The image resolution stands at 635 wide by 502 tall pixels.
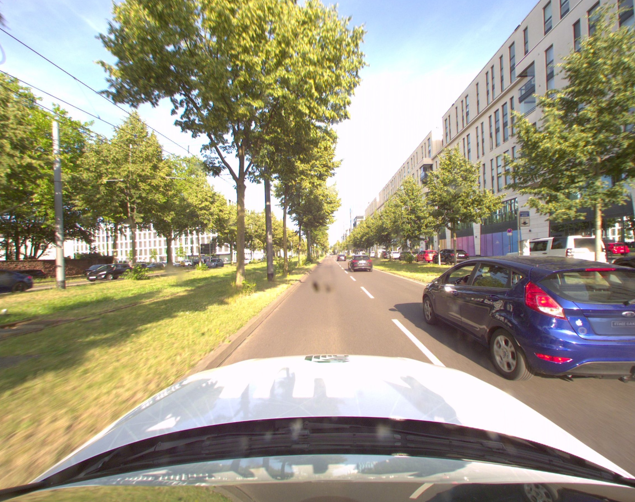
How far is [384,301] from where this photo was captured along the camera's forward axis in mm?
8407

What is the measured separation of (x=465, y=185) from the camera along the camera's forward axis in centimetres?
1705

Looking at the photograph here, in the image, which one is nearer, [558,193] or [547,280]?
[547,280]

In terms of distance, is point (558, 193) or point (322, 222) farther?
point (322, 222)

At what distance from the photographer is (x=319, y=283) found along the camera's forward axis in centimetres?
1411

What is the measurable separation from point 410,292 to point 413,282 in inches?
127

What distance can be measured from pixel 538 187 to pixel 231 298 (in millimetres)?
11537

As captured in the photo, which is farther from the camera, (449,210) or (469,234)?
(469,234)

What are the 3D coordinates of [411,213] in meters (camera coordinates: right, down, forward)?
(9.98, -3.87, 28.19)

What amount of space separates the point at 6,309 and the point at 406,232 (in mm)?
27815

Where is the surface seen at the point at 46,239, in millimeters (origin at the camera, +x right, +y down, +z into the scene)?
(-34538, -1468, 35206)

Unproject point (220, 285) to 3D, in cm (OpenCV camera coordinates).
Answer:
(-487, 173, 1368)

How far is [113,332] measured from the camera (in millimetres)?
5513

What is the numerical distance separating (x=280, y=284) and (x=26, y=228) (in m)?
44.3

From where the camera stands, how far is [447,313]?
15.6 ft

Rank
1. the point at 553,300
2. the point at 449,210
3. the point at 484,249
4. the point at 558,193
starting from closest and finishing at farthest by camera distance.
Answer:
the point at 553,300, the point at 558,193, the point at 449,210, the point at 484,249

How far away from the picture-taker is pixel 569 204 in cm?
881

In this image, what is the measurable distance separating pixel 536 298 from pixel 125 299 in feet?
37.0

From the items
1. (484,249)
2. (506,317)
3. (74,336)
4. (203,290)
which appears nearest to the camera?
(506,317)

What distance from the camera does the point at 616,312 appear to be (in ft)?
7.27

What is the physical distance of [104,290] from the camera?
1392 centimetres

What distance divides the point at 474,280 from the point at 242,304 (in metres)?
6.03

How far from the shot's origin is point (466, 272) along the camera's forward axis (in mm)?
4406
